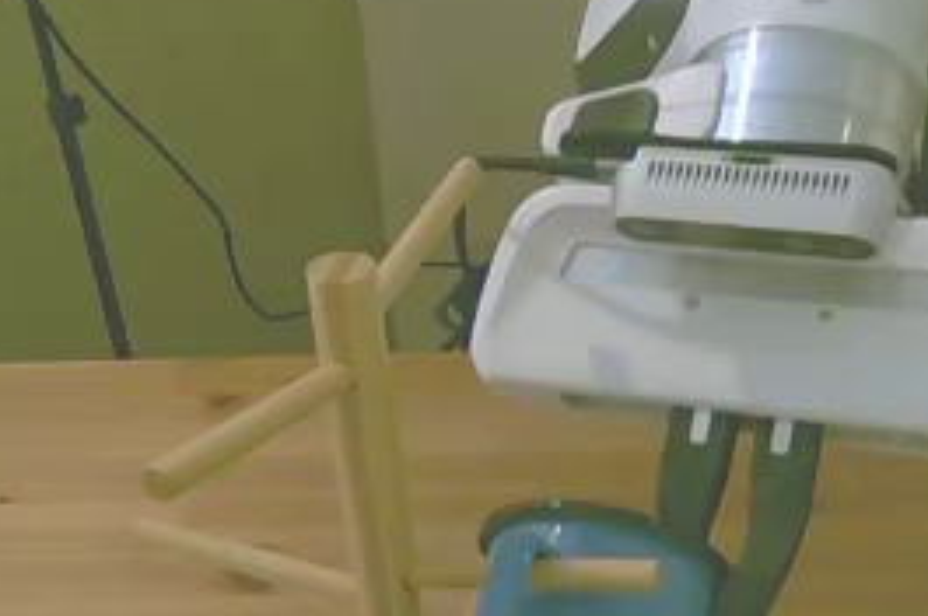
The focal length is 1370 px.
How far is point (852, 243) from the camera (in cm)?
45.8
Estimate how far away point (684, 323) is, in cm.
46.5
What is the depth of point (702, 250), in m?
0.474
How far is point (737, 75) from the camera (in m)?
0.461
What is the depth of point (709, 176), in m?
0.476
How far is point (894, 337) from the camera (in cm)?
44.4
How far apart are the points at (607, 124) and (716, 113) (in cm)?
4.0
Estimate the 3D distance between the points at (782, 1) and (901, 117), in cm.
5.6
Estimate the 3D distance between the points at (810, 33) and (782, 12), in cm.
1.3
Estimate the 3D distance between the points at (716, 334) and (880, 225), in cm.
6.5
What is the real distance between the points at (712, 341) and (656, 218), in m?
0.050
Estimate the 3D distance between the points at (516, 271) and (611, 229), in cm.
3.7
